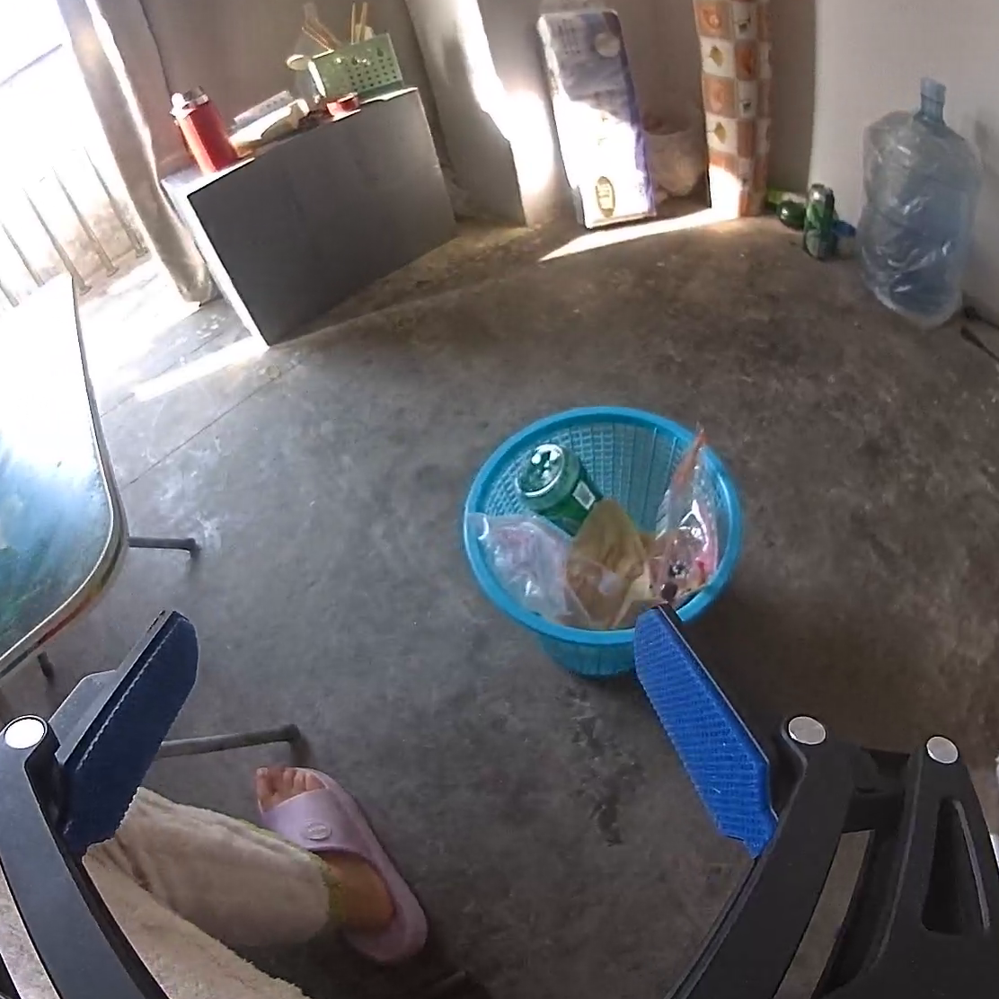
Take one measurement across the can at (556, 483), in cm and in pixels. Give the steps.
Actual span ≈ 7.8 cm
Edge pixels: (526, 463), (592, 507)
Span in the image = √((592 - 526)² + (507 - 463)²) = 79 px
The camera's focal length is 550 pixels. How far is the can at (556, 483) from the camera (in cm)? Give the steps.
Depth = focal length · actual span / span in the image = 550 · 7.8 / 79 = 54.3 cm
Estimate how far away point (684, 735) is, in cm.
8.2
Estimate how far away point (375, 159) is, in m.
1.05
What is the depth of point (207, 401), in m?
1.12
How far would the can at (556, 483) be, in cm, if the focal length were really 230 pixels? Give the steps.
Depth = focal length · actual span / span in the image = 230 · 7.8 / 79 = 22.7 cm
